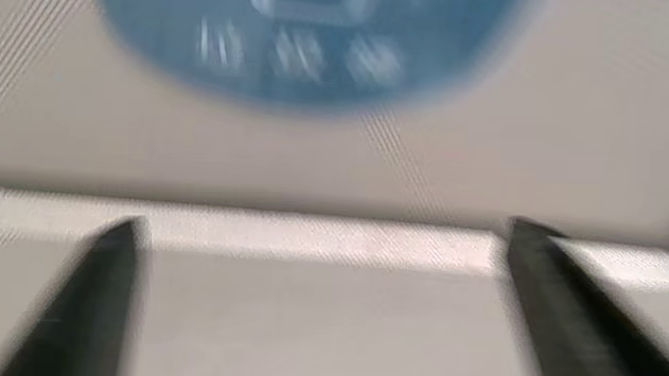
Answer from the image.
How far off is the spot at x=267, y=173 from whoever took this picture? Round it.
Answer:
Approximately 9in.
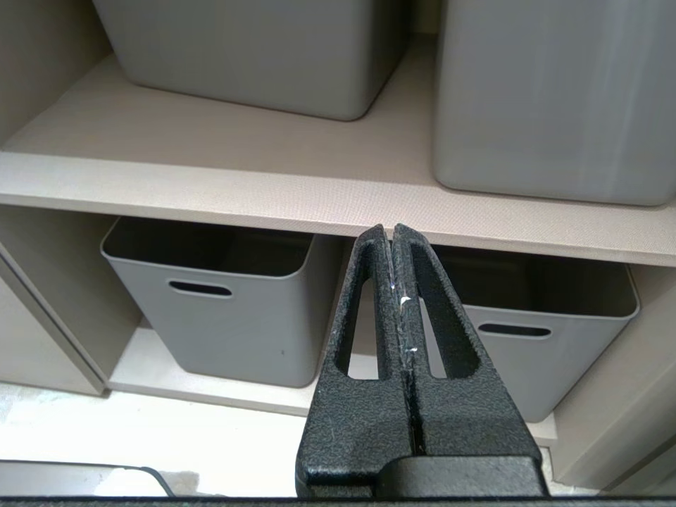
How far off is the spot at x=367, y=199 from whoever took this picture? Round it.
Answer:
Approximately 17in.
